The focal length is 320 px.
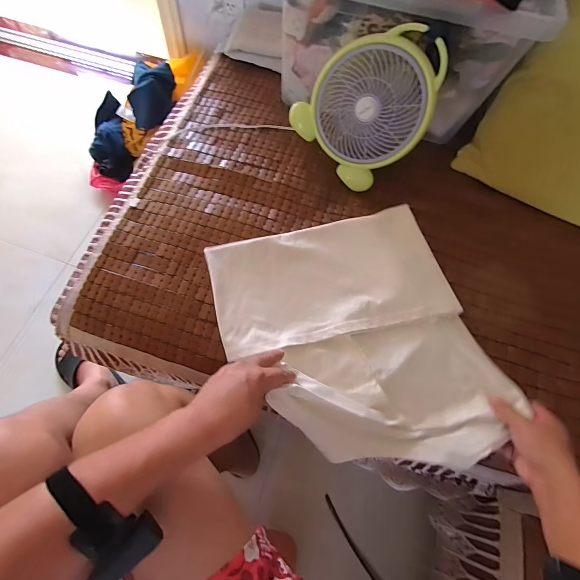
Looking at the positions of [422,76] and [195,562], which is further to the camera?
[422,76]

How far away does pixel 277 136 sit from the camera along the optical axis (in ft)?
2.34

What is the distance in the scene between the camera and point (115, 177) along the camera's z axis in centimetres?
95.8

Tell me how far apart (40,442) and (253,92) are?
810mm

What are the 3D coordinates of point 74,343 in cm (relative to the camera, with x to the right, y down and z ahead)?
(-41.7, 10.2, 59.3)

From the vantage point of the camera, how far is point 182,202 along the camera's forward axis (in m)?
0.64

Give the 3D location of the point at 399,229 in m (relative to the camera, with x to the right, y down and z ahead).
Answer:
(0.199, -0.114, 0.620)

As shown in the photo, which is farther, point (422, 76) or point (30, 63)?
point (30, 63)

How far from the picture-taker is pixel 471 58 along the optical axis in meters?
0.59

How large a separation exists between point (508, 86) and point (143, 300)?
0.86m

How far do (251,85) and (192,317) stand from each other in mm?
600

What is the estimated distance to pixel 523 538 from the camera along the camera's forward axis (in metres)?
0.54

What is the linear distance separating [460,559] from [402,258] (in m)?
0.55

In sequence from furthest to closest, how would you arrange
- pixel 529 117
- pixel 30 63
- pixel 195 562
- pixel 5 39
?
pixel 30 63 → pixel 5 39 → pixel 529 117 → pixel 195 562

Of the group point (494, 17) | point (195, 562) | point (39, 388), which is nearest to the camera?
point (195, 562)

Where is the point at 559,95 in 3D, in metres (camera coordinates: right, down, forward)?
(0.538, -0.396, 0.693)

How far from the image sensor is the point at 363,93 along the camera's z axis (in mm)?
569

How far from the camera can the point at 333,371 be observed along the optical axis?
0.54 meters

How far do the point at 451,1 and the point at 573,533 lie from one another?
0.74 meters

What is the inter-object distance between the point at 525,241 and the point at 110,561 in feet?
3.21

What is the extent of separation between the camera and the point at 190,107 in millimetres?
748

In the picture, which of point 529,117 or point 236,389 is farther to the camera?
point 529,117

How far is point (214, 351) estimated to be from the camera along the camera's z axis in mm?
557
